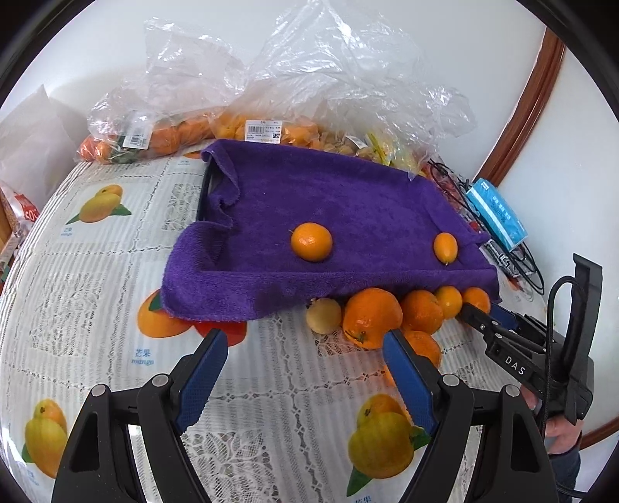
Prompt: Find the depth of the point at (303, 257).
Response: approximately 194 mm

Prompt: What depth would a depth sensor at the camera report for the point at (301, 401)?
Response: approximately 136 mm

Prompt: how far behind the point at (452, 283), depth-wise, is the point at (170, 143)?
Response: approximately 48 mm

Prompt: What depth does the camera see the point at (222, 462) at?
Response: approximately 97 mm

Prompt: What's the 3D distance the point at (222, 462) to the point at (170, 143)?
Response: approximately 354 mm

